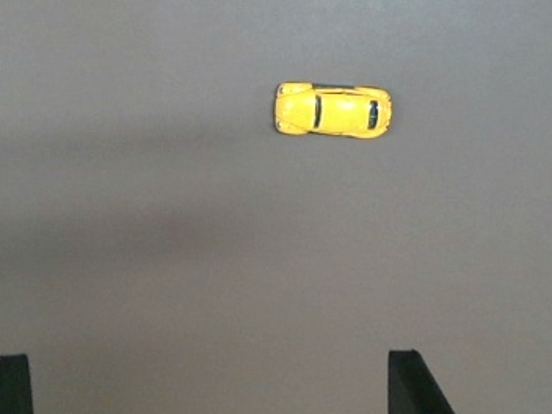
**Question:** Please tell me the depth of the yellow beetle car as seen from the camera. I need it in cm.
**Answer:** 53.9cm

**Question:** What gripper opening do I need for the yellow beetle car (cm)?
**Answer:** 4.4cm

**Question:** length the yellow beetle car please
I need it in cm.
**Answer:** 10.3cm

